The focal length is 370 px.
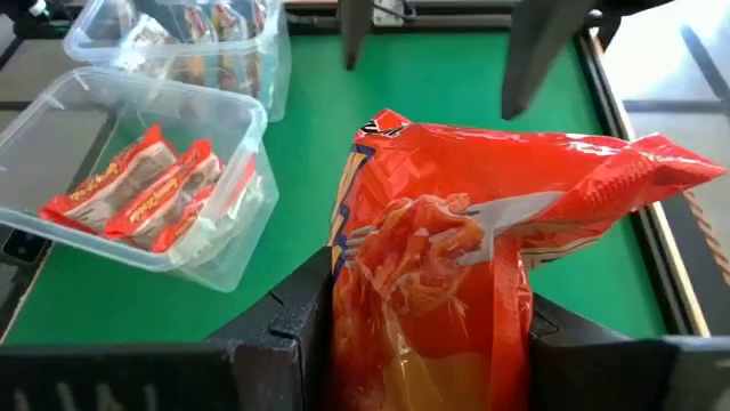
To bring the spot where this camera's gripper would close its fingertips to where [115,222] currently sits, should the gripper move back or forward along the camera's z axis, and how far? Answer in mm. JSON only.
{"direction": "forward", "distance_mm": 239}

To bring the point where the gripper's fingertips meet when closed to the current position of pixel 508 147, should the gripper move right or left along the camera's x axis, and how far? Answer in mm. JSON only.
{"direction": "right", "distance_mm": 22}

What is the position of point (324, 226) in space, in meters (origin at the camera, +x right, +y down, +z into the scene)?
(-0.046, 0.026, 0.462)

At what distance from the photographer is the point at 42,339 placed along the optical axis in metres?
0.411

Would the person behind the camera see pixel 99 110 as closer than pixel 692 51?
Yes

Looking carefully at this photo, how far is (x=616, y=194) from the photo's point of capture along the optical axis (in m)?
0.067

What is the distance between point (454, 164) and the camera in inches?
3.27

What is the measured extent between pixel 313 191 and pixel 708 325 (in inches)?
18.77

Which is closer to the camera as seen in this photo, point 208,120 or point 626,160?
point 626,160

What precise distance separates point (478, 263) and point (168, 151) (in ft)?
1.383

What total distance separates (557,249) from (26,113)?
49.4 cm

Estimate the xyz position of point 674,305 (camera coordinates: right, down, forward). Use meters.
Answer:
(0.322, 0.102, 0.375)

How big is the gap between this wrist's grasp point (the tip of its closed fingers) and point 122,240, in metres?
0.343

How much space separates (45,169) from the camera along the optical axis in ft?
1.311

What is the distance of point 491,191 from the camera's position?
0.076m

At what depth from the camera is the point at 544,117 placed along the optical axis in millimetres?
533

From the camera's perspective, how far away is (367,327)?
0.243ft

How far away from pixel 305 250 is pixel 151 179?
0.613 feet

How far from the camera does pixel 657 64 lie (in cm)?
179.8

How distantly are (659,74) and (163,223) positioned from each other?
7.379 feet

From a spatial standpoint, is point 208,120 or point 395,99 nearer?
point 208,120

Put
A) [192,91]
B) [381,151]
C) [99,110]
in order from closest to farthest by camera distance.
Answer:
[381,151] → [192,91] → [99,110]

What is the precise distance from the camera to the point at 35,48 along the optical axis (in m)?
0.660

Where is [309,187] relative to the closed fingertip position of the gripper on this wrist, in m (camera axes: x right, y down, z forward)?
(-0.080, -0.043, 0.385)

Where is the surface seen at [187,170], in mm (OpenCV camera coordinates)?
(-183, -37, 387)

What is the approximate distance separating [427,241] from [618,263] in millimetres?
446

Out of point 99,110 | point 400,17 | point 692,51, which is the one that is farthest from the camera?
point 692,51
